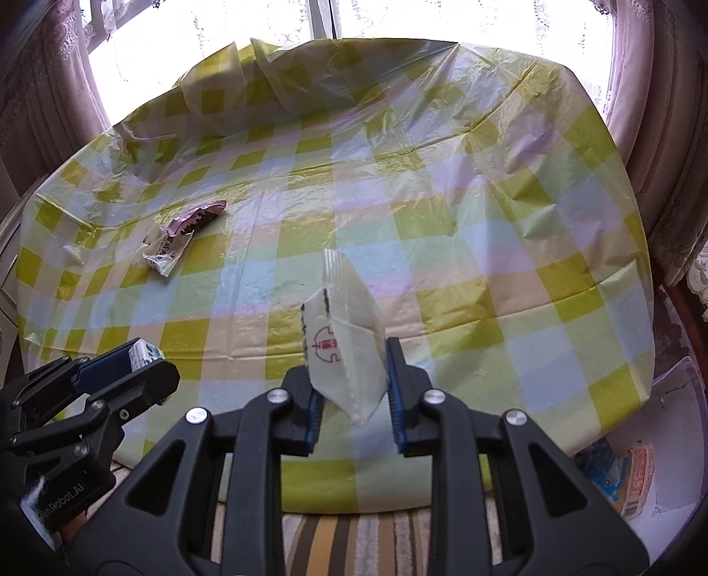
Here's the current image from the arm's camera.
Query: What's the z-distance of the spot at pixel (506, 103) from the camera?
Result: 25.2cm.
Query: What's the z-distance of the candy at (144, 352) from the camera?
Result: 10.4cm.
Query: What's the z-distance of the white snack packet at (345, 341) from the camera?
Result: 8.4cm.
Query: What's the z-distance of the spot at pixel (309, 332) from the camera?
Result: 9.0cm.
